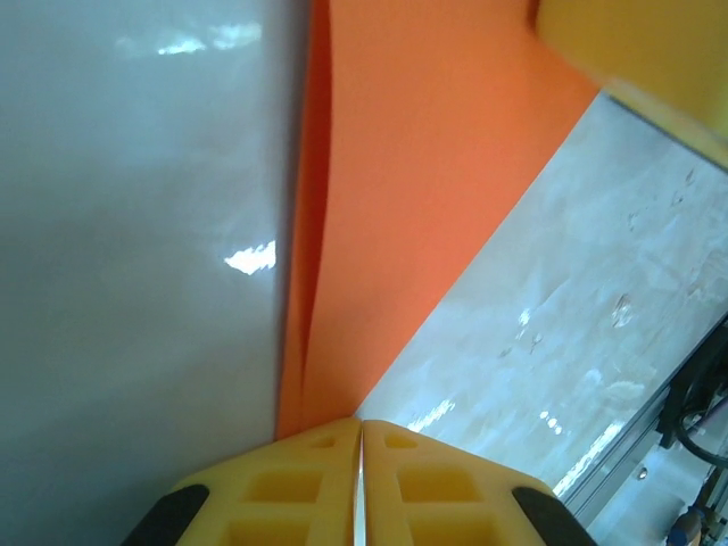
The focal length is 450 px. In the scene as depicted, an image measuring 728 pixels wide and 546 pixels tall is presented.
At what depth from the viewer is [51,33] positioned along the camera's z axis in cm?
4.1

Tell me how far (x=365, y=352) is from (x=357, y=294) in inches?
0.54

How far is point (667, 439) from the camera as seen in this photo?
1.014 feet

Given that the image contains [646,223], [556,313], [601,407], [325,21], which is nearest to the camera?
[325,21]

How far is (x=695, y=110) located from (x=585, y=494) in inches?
9.78

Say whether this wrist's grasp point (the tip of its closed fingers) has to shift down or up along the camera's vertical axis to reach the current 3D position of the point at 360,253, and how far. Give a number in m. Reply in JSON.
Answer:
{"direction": "up", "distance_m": 0.038}

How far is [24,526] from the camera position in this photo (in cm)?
5.7

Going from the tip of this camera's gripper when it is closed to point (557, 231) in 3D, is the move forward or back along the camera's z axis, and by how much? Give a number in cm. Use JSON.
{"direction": "forward", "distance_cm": 2.4}

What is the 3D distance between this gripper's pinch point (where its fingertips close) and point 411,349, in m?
0.022

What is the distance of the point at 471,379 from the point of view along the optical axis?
0.117 meters

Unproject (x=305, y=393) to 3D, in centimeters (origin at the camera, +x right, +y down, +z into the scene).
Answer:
(-0.9, 2.1, 8.0)

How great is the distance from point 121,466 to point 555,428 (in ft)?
0.527

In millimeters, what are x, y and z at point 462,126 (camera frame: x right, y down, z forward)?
(19, -27, 80)

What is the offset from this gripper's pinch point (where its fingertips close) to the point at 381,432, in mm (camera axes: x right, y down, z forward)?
(4, -6, -12)

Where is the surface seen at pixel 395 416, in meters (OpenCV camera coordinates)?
(0.009, 0.032, 0.101)

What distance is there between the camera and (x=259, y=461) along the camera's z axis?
0.071m

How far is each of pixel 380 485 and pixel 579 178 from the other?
9.3 cm

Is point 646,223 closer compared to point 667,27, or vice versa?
point 667,27

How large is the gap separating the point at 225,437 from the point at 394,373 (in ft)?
0.122

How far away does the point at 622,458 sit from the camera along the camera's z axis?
27.6 cm

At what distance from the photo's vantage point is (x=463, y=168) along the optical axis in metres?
0.085

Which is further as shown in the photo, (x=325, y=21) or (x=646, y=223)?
(x=646, y=223)

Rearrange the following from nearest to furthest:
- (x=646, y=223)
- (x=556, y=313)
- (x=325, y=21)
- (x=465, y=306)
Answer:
(x=325, y=21) → (x=465, y=306) → (x=556, y=313) → (x=646, y=223)

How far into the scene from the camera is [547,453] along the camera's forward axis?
0.179 m

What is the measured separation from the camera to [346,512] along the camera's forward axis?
0.058 m

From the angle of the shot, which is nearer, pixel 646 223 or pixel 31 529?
pixel 31 529

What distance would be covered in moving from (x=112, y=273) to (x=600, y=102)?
0.112 m
